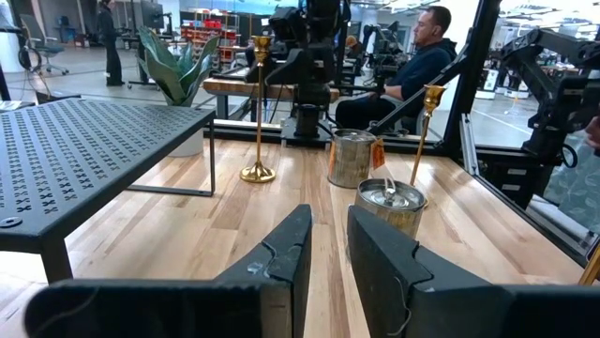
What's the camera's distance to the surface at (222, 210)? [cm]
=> It's about 46.6 cm away.
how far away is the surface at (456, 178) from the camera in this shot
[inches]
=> Depth: 26.1 in.
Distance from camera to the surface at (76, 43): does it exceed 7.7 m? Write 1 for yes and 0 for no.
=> 0
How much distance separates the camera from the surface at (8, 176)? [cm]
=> Maybe 23.3 cm.
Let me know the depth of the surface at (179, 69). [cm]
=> About 63.8 cm from the camera.
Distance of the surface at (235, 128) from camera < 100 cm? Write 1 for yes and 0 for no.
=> 1
